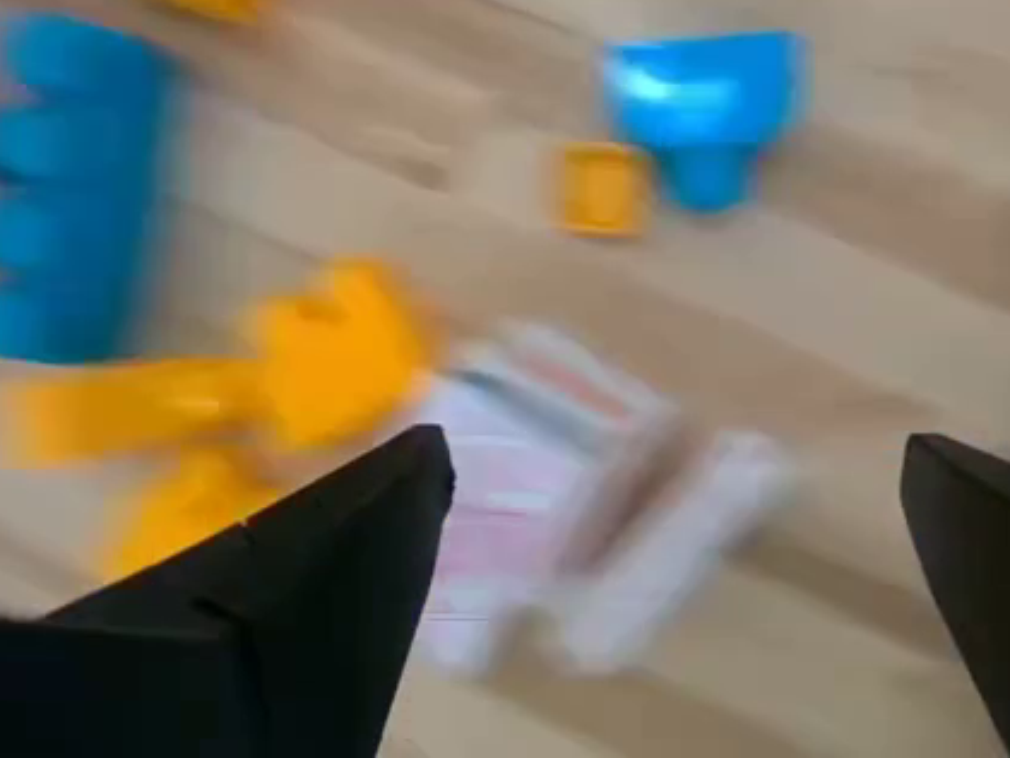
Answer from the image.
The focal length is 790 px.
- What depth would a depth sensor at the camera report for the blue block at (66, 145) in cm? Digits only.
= 27.8
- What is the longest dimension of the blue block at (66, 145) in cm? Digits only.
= 12.3
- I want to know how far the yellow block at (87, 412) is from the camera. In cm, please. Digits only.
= 27.2
